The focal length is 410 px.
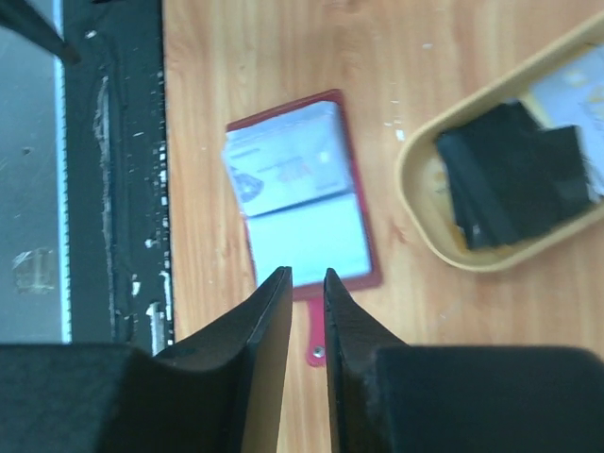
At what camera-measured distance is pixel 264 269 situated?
332 millimetres

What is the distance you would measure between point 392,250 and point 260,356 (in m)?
0.239

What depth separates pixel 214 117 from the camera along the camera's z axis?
36.5 cm

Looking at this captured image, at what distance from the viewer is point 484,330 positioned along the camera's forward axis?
28.3cm

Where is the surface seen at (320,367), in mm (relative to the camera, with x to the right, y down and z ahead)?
(15, 113, 324)

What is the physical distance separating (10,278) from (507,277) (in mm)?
481

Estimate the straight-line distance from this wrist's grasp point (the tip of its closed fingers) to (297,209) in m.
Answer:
0.177

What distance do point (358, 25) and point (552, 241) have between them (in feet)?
0.713

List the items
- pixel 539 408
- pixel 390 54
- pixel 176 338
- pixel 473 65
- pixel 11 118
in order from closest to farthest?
pixel 539 408 < pixel 473 65 < pixel 390 54 < pixel 176 338 < pixel 11 118

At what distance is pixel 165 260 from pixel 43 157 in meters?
0.183

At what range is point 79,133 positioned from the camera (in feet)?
1.358

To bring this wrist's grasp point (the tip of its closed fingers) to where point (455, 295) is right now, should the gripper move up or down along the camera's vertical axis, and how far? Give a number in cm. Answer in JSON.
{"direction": "down", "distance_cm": 3.2}

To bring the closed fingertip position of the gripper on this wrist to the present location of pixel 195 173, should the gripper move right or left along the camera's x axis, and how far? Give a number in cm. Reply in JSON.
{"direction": "left", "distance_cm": 9.6}

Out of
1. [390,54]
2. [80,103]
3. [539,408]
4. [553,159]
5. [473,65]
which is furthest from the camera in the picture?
[80,103]

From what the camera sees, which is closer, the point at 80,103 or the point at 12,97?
the point at 80,103

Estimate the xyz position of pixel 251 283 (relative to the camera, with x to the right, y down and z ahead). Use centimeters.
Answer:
(-4.2, 4.8, 34.7)

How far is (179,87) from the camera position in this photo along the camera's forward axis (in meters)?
0.379

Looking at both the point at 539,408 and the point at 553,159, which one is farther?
the point at 553,159

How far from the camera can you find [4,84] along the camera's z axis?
1.492ft

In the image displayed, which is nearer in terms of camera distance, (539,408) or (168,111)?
(539,408)

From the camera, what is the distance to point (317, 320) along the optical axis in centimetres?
32.3

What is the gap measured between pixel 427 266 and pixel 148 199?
25.9 cm

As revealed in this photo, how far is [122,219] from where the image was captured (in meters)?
0.396

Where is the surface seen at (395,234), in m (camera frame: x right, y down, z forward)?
(0.072, 0.006, 0.307)

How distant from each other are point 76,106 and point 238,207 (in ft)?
0.691

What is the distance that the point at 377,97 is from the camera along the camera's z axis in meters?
0.315

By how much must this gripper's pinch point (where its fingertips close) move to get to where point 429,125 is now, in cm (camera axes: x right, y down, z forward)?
(8.2, -8.4, 10.9)
